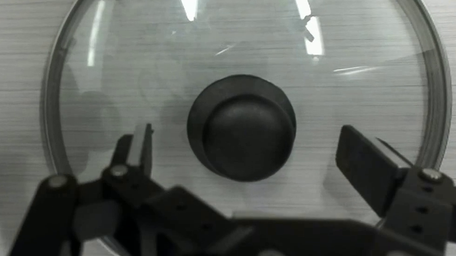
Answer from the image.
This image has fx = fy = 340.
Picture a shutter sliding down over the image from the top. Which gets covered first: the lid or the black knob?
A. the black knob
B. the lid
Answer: B. the lid
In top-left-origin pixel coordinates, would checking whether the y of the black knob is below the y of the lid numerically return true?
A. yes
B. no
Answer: B. no
